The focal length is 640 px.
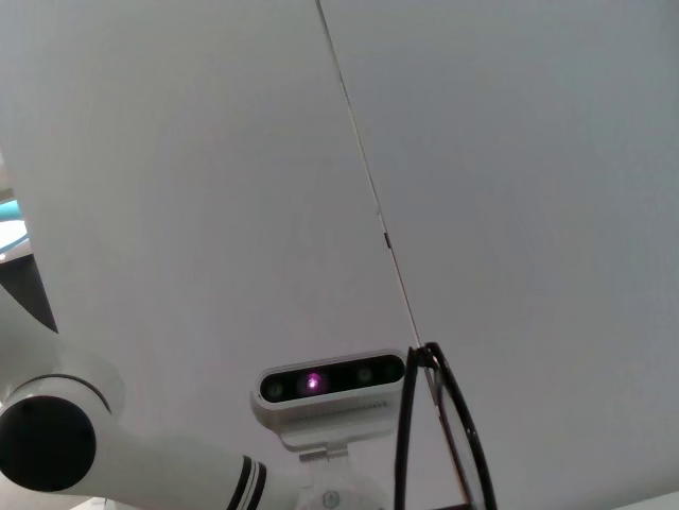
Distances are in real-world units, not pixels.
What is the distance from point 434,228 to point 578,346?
21.5 cm

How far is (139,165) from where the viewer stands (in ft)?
2.407

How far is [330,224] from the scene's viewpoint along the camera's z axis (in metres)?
0.734

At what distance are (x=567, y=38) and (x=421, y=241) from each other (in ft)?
0.887

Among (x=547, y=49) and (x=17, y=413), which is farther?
(x=547, y=49)

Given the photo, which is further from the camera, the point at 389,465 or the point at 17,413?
the point at 389,465

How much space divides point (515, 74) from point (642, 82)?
139 mm

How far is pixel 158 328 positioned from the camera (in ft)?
2.435

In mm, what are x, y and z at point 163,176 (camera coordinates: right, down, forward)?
(-208, -91, 735)

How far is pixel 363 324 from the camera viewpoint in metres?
0.745

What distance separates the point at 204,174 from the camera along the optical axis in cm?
73.5

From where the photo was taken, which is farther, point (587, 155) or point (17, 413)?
point (587, 155)

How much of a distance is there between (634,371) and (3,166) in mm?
759

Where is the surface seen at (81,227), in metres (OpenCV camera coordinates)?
(-0.302, -0.033, 0.736)

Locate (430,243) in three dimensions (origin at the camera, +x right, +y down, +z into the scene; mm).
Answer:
(96, -15, 735)

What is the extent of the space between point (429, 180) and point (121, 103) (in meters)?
0.358

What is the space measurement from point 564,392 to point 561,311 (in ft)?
0.309

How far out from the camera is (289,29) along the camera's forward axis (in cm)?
71.9

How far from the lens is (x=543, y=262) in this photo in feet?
2.417

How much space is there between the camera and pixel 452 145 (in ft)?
2.375

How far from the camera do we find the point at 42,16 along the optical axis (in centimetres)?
72.5
